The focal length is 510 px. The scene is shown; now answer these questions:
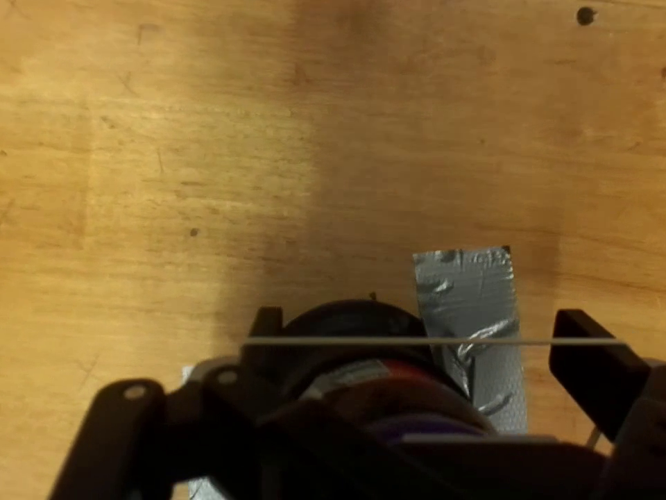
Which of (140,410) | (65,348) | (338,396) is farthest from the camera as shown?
(65,348)

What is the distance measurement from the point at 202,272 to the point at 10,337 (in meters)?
0.096

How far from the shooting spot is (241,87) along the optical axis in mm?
249

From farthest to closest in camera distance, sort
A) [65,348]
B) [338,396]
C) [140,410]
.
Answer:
[65,348], [338,396], [140,410]

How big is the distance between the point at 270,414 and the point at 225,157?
175 millimetres

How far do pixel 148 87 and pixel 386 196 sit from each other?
128mm

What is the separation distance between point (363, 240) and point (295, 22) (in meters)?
0.113

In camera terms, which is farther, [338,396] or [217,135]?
[217,135]

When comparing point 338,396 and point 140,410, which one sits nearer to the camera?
point 140,410

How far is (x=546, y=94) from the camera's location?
255 mm

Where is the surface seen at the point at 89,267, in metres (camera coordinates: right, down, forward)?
(-0.117, 0.009, 0.242)

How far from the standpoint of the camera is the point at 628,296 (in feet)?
0.829

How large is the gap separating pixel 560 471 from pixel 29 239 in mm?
244

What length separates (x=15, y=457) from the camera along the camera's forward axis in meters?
0.237

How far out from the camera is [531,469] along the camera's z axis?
0.089m

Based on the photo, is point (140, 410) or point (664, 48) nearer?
point (140, 410)

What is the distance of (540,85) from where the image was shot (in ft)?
0.838

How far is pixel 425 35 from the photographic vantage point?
10.01 inches

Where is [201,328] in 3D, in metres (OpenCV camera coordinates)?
(-0.063, 0.038, 0.243)

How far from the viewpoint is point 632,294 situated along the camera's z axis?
253 millimetres

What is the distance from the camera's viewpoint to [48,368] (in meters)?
0.239

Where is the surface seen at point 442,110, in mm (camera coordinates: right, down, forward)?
(54, -69, 253)

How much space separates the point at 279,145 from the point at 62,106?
0.107 m
